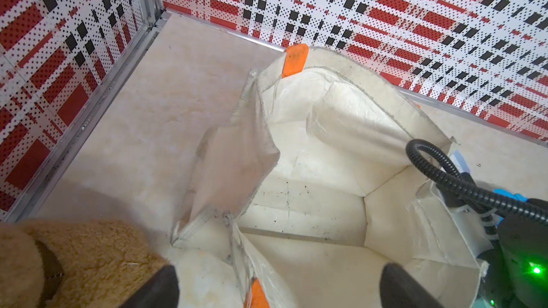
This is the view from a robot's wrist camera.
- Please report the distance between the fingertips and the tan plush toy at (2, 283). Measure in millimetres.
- 202 mm.
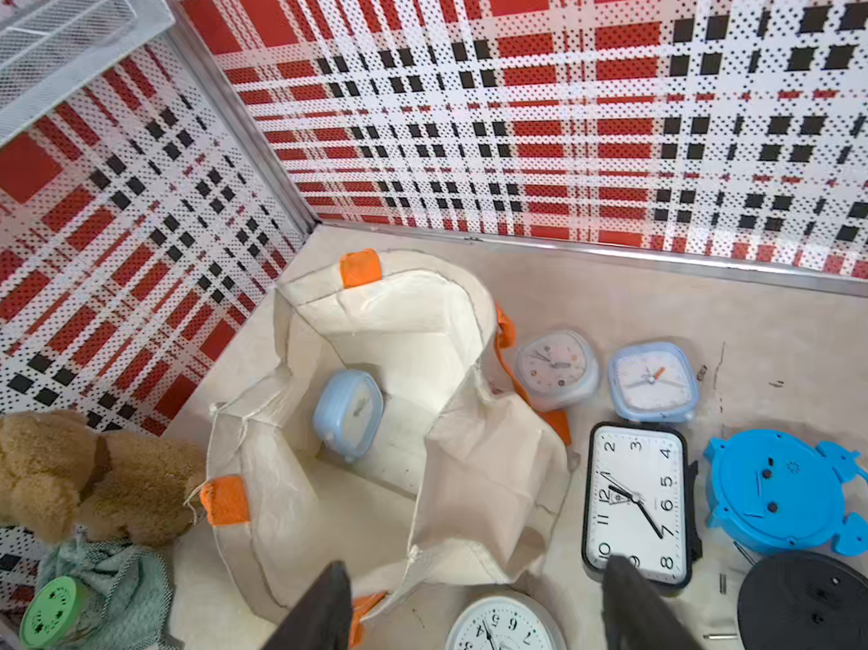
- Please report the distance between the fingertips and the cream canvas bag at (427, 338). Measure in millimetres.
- 431 mm.
